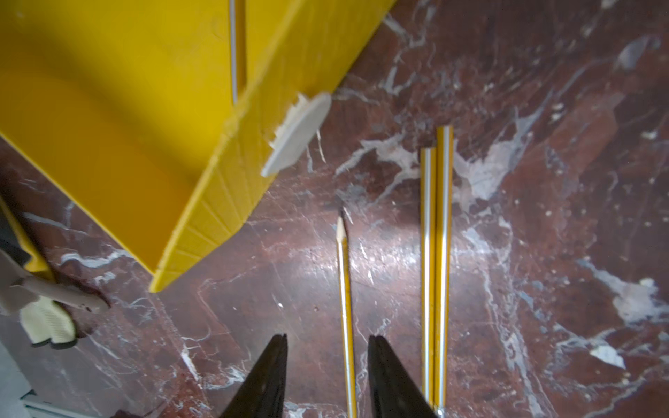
Before approaching the yellow drawer at (217,202), the arm must first move 4.7 cm left and 4.6 cm up.
The distance from the camera to the yellow drawer at (217,202) is 9.9 cm.
